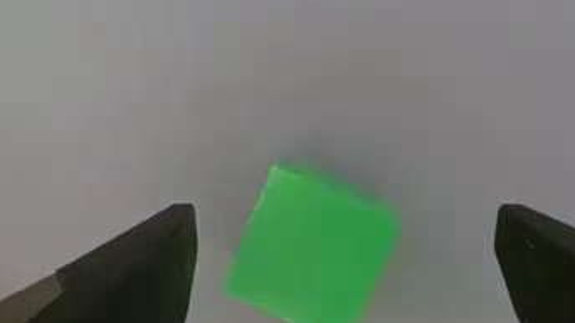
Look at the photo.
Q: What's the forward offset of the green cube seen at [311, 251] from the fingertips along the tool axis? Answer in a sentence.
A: For the fingertips to be even with the green cube seen at [311, 251], the arm must advance 0.7 cm.
